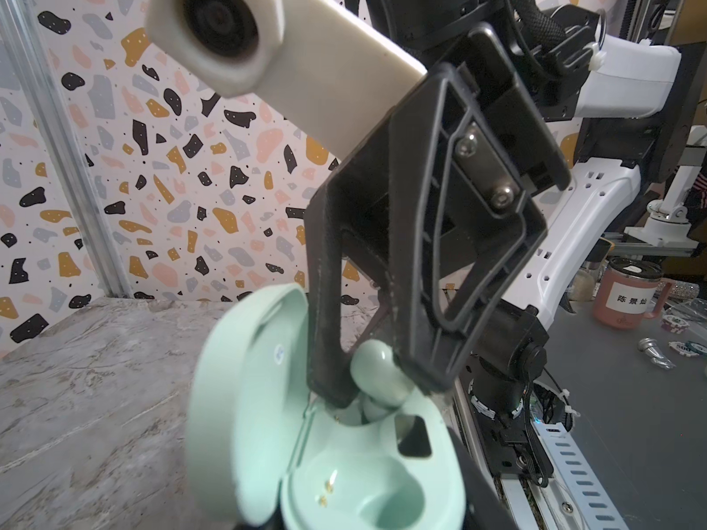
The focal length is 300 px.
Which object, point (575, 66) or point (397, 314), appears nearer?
point (397, 314)

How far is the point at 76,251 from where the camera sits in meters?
0.655

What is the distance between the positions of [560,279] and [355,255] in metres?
0.303

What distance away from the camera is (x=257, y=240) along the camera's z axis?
68.9 cm

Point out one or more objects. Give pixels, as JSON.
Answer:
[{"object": "mint earbud", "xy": [378, 367]}, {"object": "mint charging case", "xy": [367, 463]}]

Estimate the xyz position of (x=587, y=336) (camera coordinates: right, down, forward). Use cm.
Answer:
(44.2, 12.6, 52.3)

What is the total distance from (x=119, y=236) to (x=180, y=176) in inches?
8.11

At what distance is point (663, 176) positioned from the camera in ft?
1.035

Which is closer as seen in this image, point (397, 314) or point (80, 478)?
point (397, 314)

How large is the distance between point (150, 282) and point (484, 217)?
32.74 inches

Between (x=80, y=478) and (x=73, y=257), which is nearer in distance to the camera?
(x=80, y=478)

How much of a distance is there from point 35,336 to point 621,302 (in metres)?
1.091

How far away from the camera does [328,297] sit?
3.79 inches

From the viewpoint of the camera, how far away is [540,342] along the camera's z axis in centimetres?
32.1

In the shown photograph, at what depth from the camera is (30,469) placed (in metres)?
0.340

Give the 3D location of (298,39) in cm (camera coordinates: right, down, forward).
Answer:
(-1.8, -6.9, 10.2)

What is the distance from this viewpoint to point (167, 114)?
1.989ft

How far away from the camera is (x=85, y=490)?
31.8 centimetres
